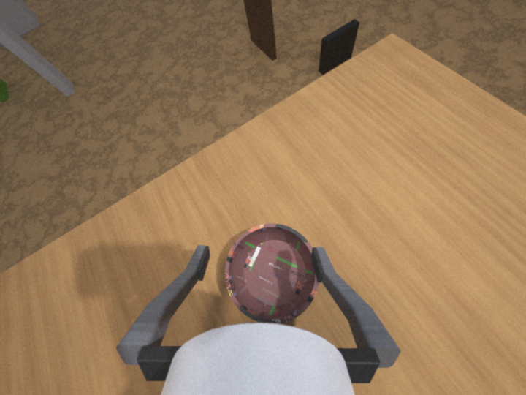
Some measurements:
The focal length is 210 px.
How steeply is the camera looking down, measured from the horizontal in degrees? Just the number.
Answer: 67
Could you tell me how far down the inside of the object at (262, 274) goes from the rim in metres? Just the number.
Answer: 0.03
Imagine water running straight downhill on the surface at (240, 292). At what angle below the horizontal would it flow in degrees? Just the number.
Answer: 74
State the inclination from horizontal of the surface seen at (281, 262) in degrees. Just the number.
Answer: 0
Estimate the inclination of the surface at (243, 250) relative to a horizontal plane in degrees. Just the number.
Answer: 73
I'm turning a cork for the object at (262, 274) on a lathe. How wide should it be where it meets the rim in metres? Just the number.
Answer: 0.07
